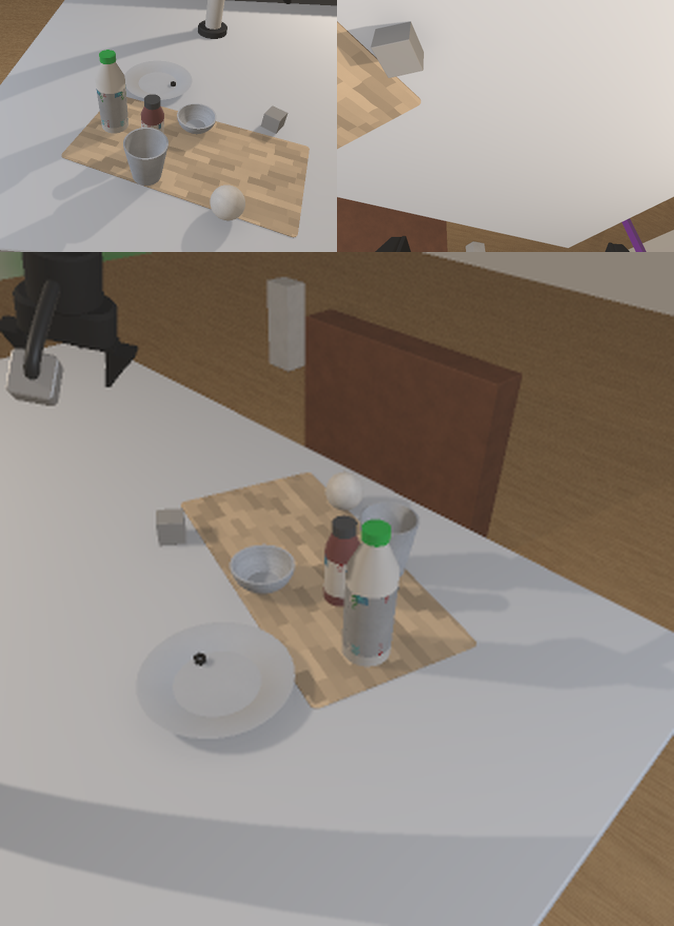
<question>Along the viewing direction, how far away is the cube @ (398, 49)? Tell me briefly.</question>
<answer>The depth is 273 mm.</answer>
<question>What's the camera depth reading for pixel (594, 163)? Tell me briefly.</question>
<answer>It's about 556 mm away.</answer>
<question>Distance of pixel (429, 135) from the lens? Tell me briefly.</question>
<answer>The depth is 417 mm.</answer>
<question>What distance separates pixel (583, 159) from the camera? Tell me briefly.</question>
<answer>About 540 mm.</answer>
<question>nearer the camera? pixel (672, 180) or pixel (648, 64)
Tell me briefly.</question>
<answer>I'd say pixel (648, 64).</answer>
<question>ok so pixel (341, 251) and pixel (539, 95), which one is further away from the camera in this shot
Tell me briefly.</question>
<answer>The farther one is pixel (341, 251).</answer>
